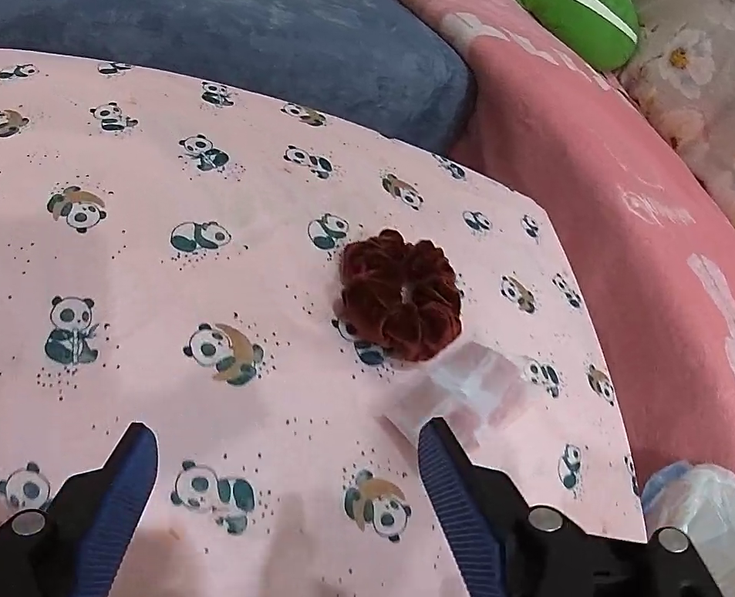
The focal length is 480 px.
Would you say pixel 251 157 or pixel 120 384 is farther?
pixel 251 157

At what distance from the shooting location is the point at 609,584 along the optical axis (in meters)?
0.070

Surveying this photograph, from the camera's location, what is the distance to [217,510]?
0.172m

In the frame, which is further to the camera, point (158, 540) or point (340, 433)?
point (340, 433)

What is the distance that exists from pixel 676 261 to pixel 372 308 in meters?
0.439

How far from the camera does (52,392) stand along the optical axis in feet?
0.536

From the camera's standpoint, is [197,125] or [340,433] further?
[197,125]

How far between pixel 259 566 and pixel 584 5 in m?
1.276

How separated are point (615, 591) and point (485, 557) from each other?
1.15 inches

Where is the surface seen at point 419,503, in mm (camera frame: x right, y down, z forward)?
(28, 100, 218)

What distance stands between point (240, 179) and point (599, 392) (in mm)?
306

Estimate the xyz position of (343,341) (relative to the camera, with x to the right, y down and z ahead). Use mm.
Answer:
(-12, 22, 249)

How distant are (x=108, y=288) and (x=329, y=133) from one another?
0.730 ft

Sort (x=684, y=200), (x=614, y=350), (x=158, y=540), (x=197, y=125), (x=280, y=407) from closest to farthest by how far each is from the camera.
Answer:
(x=158, y=540) → (x=280, y=407) → (x=197, y=125) → (x=614, y=350) → (x=684, y=200)

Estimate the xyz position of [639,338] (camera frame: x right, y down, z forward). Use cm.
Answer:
(31.8, 4.5, 48.4)

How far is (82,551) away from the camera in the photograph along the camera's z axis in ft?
0.208

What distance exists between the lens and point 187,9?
41.1cm

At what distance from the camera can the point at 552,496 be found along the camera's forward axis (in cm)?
25.9

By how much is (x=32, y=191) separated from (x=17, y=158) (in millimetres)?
34

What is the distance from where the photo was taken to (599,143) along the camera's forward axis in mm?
568

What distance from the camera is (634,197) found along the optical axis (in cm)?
51.6

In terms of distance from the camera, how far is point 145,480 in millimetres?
102

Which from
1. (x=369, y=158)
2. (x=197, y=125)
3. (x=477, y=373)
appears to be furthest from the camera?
(x=369, y=158)
